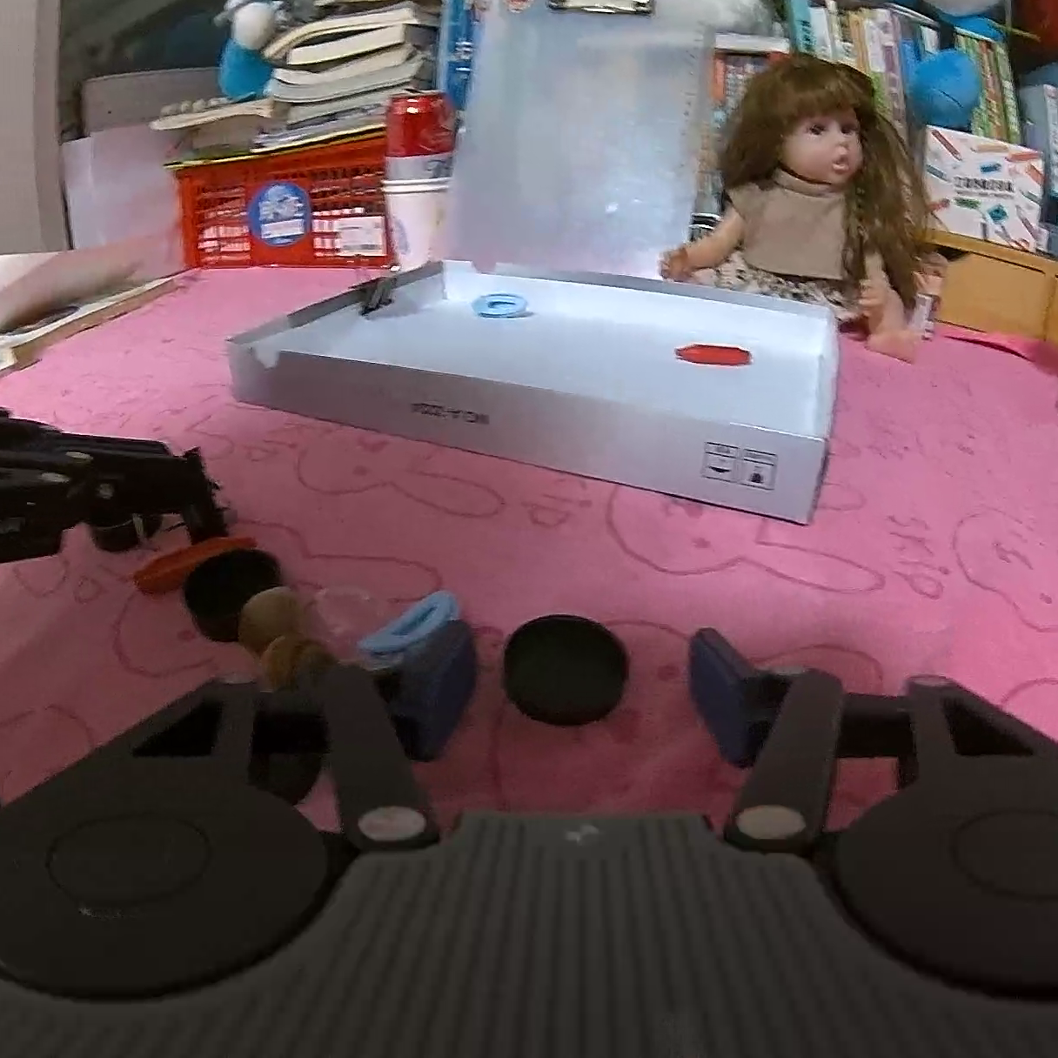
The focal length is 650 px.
From this photo, how wide is the black cap at pixel (565, 679)?
(A) 33 mm (B) 70 mm
A

Which is farther out, the black cap at pixel (565, 679) or the open box at pixel (503, 413)?
(A) the black cap (B) the open box
B

Say the depth of the pink desk at pixel (939, 536).
(A) 130 mm (B) 229 mm (C) 711 mm (D) 403 mm
B

